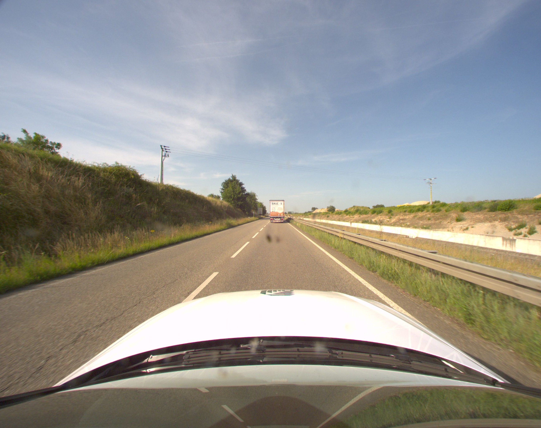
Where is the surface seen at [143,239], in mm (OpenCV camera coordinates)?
(-6468, 1307, 10042)

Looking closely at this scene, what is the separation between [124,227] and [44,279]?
9314 millimetres

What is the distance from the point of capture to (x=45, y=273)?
16.9 ft

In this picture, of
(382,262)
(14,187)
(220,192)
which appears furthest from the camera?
(220,192)

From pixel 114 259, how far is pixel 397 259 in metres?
8.99

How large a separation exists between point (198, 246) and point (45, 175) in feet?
33.2

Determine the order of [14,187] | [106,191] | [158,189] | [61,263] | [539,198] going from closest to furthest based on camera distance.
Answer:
[61,263] → [14,187] → [106,191] → [158,189] → [539,198]

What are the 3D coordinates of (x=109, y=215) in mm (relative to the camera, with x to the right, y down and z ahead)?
(-10692, 149, 13133)

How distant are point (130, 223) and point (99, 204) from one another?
2.11m

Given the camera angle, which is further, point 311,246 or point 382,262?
point 311,246

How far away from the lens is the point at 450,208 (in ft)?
187

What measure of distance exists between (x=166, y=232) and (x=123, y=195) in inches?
241

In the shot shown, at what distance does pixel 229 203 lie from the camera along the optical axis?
199ft

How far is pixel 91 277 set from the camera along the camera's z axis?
5320mm

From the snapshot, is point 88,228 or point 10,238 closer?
point 10,238

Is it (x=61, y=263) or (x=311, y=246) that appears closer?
(x=61, y=263)

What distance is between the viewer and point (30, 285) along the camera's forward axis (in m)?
4.64

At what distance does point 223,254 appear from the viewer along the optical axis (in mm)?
8129

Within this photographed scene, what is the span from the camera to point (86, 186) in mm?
14861

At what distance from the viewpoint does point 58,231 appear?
9316 mm

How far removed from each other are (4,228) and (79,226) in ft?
10.2

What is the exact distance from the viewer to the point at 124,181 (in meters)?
18.9

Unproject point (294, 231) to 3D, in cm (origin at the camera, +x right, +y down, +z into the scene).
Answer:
(191, 171, 1898)
